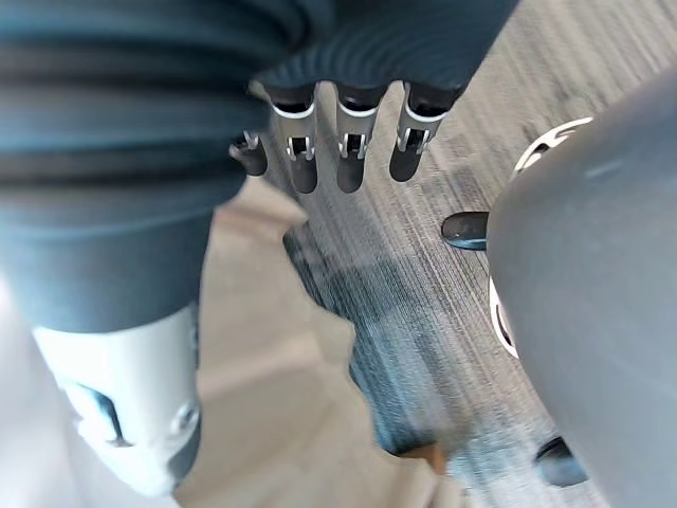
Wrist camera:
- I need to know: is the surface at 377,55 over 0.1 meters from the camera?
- nope
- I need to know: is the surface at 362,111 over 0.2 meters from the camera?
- nope
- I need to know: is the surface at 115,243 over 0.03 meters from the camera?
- yep
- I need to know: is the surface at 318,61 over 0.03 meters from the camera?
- yep
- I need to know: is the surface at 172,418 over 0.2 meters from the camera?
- nope
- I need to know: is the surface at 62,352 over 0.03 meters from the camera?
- yep
